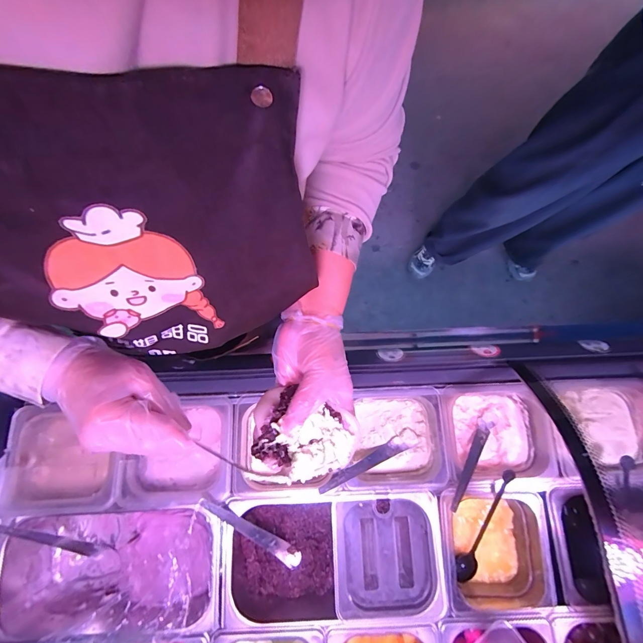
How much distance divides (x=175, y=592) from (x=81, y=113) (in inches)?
24.11

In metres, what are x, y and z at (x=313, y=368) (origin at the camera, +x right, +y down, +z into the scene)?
(-0.007, 0.045, 0.315)

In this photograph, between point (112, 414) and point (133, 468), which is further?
point (133, 468)

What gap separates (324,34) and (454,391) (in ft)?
1.750

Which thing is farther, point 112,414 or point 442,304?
point 442,304

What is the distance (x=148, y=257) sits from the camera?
238 millimetres

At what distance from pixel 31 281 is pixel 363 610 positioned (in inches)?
22.53

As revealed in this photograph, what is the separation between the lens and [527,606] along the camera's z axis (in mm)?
494

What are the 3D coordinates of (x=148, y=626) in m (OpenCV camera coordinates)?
(-0.245, 0.432, 0.466)

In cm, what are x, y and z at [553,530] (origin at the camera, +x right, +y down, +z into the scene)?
(36.5, 32.9, 51.7)

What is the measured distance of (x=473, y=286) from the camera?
4.988 ft

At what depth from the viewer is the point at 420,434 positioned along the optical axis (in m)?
0.575

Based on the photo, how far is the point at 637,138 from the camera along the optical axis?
0.646 metres

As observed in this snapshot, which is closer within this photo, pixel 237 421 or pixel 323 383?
pixel 323 383

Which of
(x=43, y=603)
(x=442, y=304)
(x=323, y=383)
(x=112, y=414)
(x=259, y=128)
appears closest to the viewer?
(x=259, y=128)

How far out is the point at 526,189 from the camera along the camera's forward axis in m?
0.945

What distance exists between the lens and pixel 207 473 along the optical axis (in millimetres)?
529

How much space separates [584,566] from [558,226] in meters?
1.034

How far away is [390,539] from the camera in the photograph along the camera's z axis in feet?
1.674

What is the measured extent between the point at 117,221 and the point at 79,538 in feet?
2.113

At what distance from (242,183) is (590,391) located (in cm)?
68.2

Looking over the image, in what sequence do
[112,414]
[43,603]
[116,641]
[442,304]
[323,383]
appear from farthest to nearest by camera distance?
[442,304] → [43,603] → [116,641] → [323,383] → [112,414]

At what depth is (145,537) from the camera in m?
0.527
